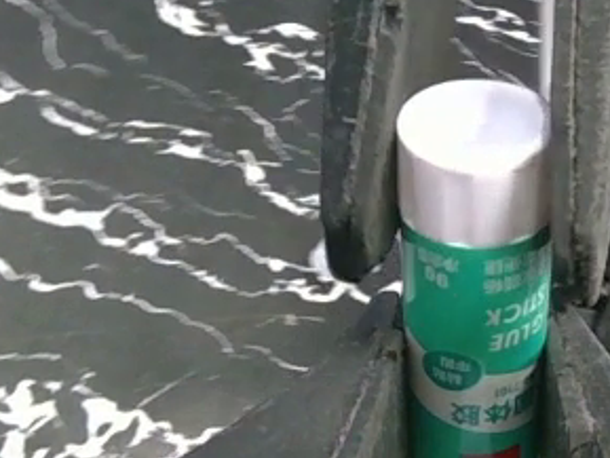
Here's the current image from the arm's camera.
Input: How far away does the glue stick located at column 475, row 393 sit from the point where this was shot in inches? A rough figure will do. Leave out the unit.
Output: 5
Input: How far away does the spot at pixel column 482, row 376 sit from the point where this was shot in inches? A rough figure will do. Leave out the unit.
Output: 5
Input: How far away does the spot at pixel column 138, row 157 sit from the point where this was shot in inches? A rough figure will do. Leave out the unit.
Output: 20
Input: How far away does the spot at pixel column 62, row 140 sit from the point where this was shot in inches? A rough figure will do. Leave out the unit.
Output: 19
Input: How far away does the spot at pixel column 172, row 226 sit from the point where this was shot in inches? A rough figure will do. Leave out the unit.
Output: 19
Input: How far away does the spot at pixel column 374, row 32 sit from the point where this was shot in inches? A rough figure will do. Leave out the unit.
Output: 4
Input: Is it the spot at pixel column 518, row 28 or the spot at pixel column 321, row 309 that's closer to the camera?
Output: spot at pixel column 321, row 309
